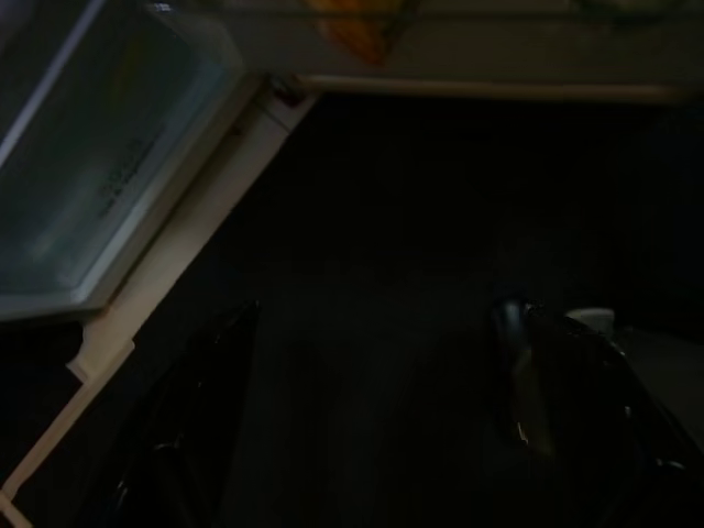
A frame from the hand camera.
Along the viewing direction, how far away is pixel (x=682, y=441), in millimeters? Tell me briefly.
Roughly 64mm.
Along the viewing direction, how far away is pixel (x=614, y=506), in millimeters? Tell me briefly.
I'd estimate 70mm.
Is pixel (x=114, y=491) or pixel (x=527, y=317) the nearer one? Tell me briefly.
That would be pixel (x=114, y=491).
